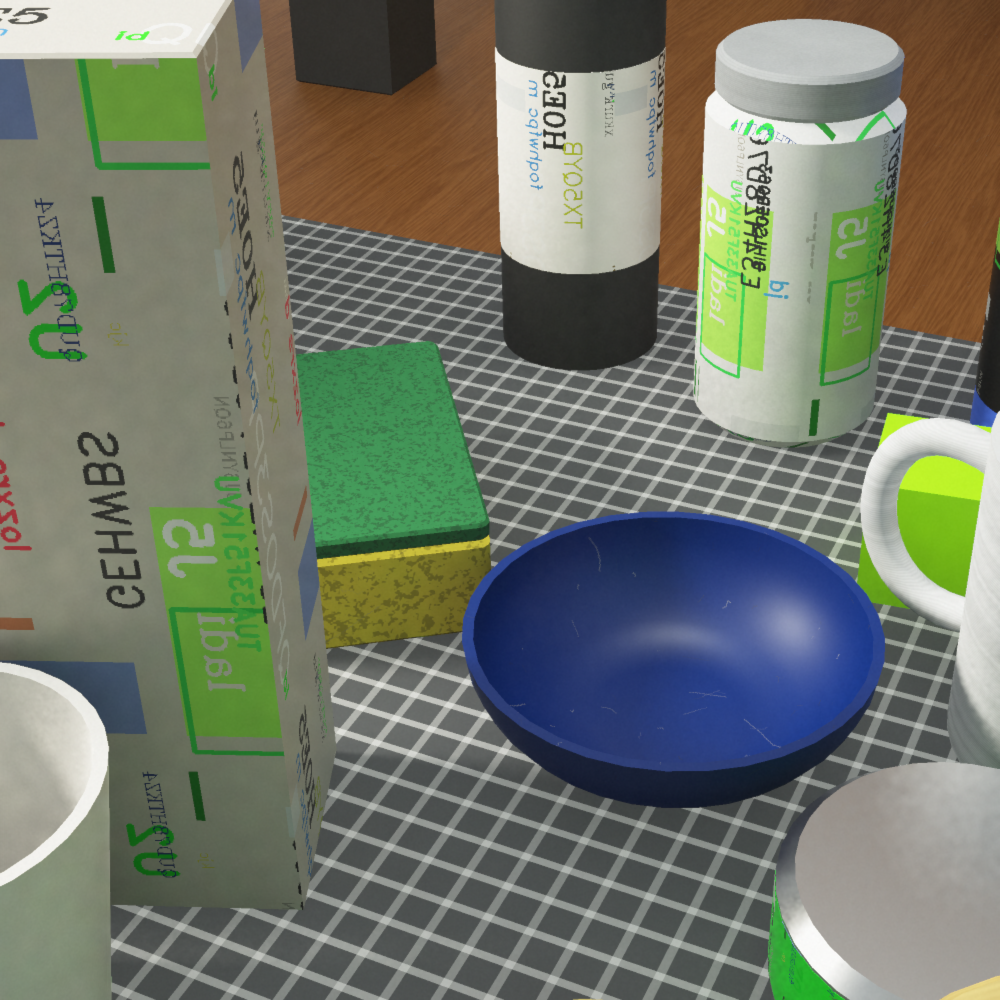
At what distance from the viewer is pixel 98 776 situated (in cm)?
33.9

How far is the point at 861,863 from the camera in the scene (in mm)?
377

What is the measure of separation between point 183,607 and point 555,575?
15.0cm

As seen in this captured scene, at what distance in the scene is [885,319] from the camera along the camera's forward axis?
84.67 inches

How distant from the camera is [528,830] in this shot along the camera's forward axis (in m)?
0.437

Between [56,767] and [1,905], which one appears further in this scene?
[56,767]

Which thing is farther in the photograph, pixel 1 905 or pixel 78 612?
pixel 78 612

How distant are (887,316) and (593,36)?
1.656 m

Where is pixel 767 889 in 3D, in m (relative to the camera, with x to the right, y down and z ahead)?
(0.066, 0.096, 0.418)

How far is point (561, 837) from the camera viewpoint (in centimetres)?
43.5

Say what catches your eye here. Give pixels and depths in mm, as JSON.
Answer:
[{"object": "bowl", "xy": [672, 656], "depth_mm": 489}, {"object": "mug", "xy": [929, 599], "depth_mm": 473}]

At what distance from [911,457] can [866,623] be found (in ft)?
0.151

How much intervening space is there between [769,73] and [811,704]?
19.5 centimetres

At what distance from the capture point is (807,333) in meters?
0.558

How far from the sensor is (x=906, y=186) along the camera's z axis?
2.498 metres

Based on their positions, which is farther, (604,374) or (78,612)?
(604,374)

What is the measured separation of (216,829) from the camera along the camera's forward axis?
0.402 m

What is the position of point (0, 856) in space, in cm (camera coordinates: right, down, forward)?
(-11.5, 8.2, 39.0)
